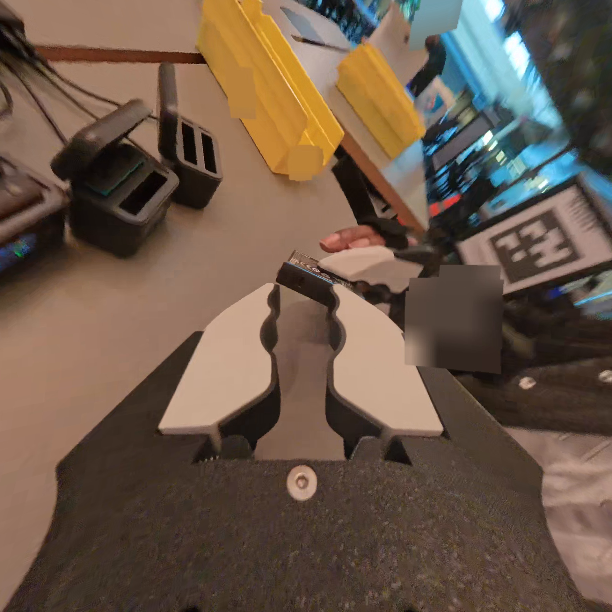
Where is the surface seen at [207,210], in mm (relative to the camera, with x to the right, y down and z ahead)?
(-115, -112, 301)

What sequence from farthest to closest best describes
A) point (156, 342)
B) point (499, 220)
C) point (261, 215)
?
point (499, 220)
point (261, 215)
point (156, 342)

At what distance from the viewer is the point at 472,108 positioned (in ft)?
13.785

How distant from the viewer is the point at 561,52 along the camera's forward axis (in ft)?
11.999

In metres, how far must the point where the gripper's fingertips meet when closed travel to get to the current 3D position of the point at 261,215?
0.257

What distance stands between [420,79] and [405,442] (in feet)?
14.676

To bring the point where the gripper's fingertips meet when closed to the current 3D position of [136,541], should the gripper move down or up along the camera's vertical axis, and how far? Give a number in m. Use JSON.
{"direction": "down", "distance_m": 0.048}

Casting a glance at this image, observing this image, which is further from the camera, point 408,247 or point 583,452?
point 583,452

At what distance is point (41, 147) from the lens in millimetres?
212

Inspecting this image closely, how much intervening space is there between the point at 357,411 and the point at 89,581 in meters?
0.055

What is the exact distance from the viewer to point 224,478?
0.161 feet

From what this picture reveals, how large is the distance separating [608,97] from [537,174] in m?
1.196

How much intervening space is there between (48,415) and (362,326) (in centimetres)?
19.0

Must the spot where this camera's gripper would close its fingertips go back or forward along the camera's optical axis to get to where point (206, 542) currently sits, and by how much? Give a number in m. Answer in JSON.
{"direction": "back", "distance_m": 0.102}

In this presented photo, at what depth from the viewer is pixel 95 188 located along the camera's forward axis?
17.2 cm

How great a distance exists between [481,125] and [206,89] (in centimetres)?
147.7

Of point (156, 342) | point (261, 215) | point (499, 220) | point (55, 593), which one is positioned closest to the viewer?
point (55, 593)

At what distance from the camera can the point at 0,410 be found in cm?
14.0

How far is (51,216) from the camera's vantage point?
157 millimetres

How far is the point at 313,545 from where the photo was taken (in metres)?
0.041

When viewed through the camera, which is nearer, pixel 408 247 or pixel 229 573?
pixel 229 573

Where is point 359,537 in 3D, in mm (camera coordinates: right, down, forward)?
(9, 38, 43)

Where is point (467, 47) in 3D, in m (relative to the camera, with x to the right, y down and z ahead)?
(2.591, -4.142, 4.112)

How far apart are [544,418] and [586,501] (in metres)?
0.076

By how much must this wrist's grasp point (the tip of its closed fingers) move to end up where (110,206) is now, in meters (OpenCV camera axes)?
(-0.134, -0.059, 0.033)

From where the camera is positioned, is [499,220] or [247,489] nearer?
[247,489]

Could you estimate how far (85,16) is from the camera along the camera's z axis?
30.4 cm
